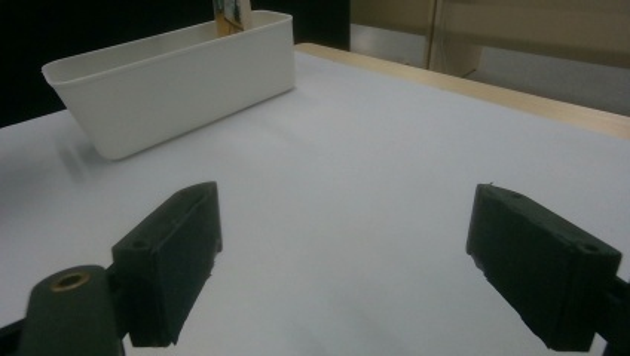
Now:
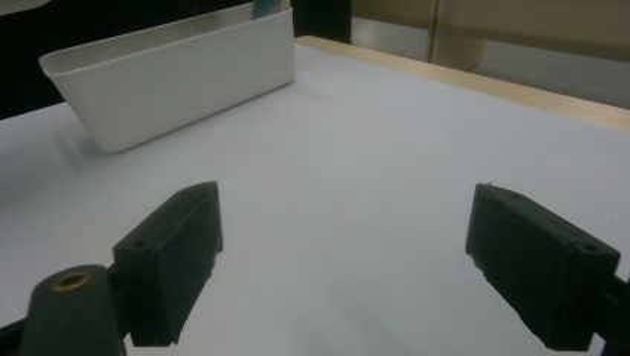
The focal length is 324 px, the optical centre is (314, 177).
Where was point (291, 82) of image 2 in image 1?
[291, 89]
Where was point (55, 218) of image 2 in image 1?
[56, 226]
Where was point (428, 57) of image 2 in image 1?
[426, 63]
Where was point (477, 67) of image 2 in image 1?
[475, 73]
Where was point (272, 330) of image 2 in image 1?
[274, 337]
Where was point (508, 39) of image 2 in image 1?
[506, 45]
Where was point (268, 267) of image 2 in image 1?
[269, 274]
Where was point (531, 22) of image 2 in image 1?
[527, 29]
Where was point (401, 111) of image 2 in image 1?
[400, 118]
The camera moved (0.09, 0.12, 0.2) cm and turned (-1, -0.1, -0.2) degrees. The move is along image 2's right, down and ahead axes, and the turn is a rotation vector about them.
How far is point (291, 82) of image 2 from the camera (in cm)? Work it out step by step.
Match in image 1: (291, 89)
Lens distortion: small
Corrected for the turn = (291, 89) rotated by (1, 0.1, 0.2) degrees = (292, 83)
Shift in x = 292 - 291 = 1 px, too small to triangulate
Estimated depth ≈ 45.9 cm
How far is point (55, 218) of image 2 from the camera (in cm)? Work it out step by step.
Match in image 1: (56, 226)
Lens distortion: small
Corrected for the turn = (56, 226) rotated by (1, 0.1, 0.2) degrees = (57, 219)
Shift in x = 57 - 55 = 2 px, too small to triangulate
Estimated depth ≈ 28.1 cm
